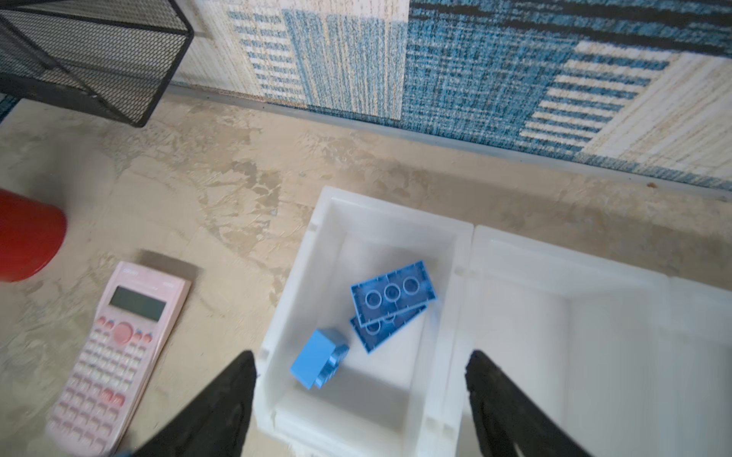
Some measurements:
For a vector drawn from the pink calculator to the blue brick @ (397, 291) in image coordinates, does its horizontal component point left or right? right
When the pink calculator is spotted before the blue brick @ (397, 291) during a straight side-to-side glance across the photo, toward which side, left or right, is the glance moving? right
